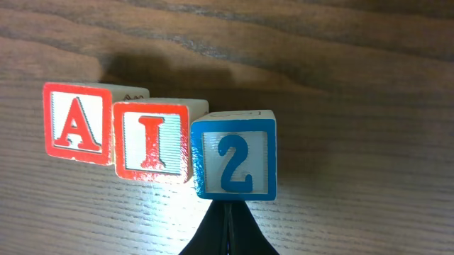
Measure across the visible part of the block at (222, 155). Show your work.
Physical size ≈ 2.8 cm
Edge pixels: (192, 155), (276, 155)
Size in pixels = 276 - 192 = 84 px
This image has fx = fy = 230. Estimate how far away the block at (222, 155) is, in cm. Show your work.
Distance from the camera = focal length × physical size / size in pixels = 230 × 2.8 / 84 = 7.7 cm
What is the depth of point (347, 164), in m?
0.104
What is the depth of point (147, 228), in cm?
12.6
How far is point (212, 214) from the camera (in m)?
0.076
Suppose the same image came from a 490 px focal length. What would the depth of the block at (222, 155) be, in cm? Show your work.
Distance from the camera = focal length × physical size / size in pixels = 490 × 2.8 / 84 = 16.3 cm
